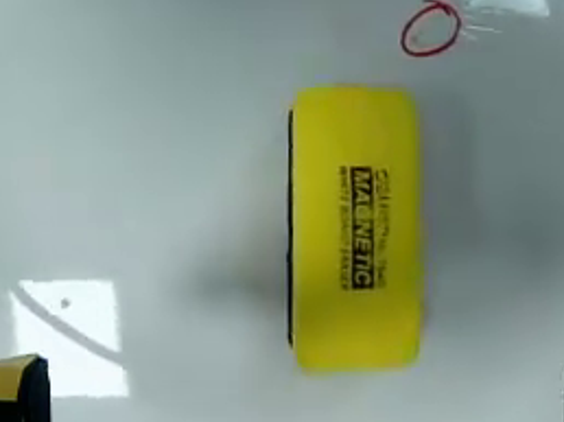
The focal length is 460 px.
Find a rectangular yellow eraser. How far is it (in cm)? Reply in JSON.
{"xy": [353, 136], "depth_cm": 17.3}
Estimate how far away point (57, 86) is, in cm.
18.8
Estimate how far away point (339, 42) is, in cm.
20.8
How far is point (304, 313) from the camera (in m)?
0.162
